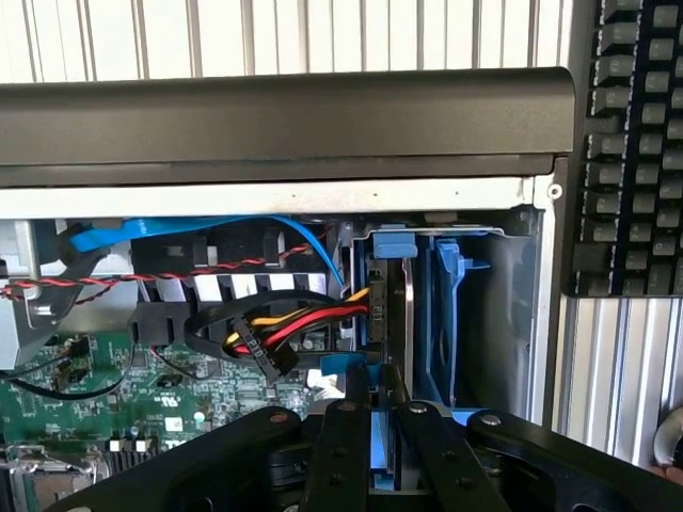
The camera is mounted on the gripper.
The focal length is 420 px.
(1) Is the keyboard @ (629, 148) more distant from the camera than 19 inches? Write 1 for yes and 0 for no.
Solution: 0
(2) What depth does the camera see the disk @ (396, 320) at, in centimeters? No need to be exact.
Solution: 17 centimeters
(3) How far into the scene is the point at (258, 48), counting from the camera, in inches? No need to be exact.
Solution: 12 inches
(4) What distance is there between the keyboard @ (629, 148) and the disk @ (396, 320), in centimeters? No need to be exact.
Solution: 22 centimeters
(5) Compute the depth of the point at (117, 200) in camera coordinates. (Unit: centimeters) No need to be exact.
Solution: 15 centimeters
